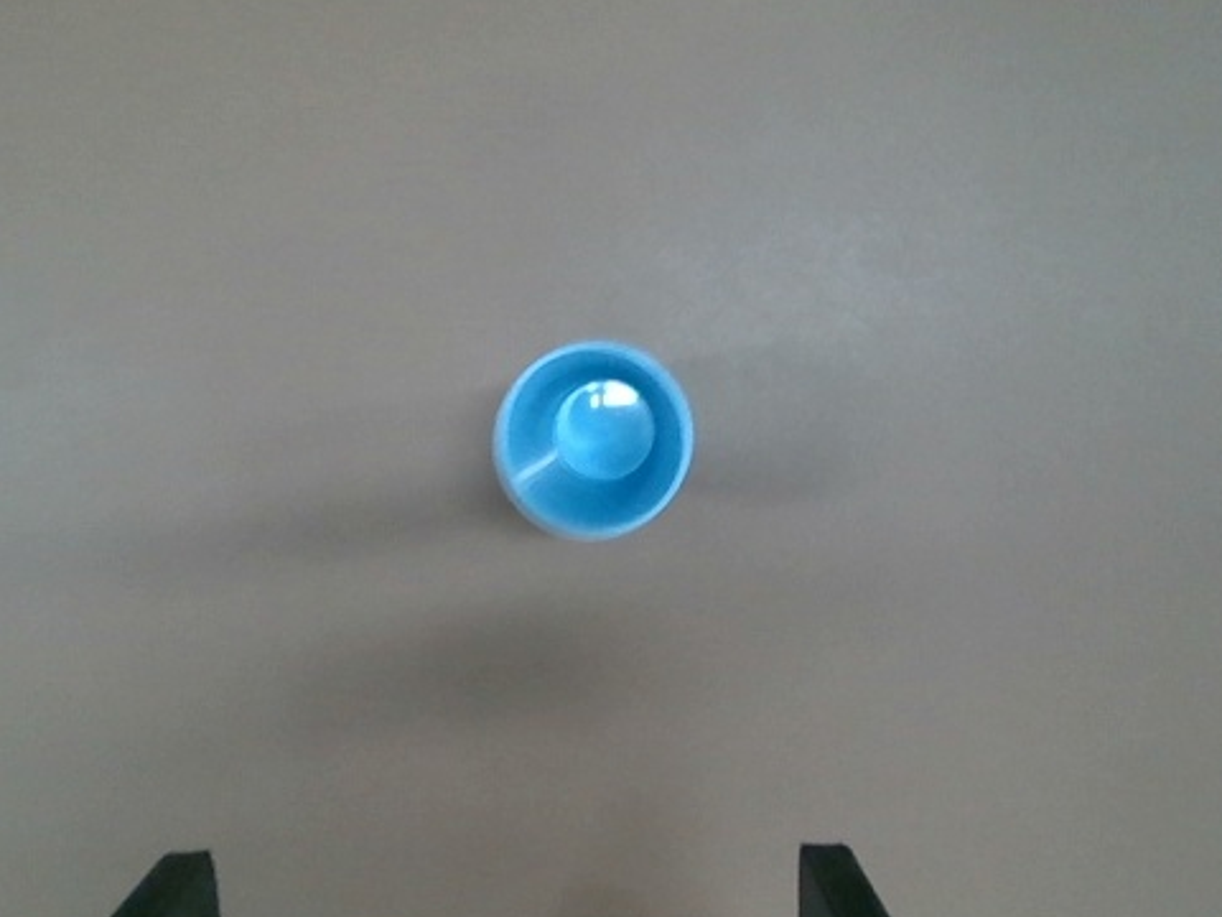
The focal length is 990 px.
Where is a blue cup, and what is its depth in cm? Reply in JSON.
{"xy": [594, 426], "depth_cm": 50.0}
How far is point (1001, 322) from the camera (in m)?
0.507
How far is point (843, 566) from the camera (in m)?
0.528
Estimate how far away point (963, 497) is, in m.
0.519
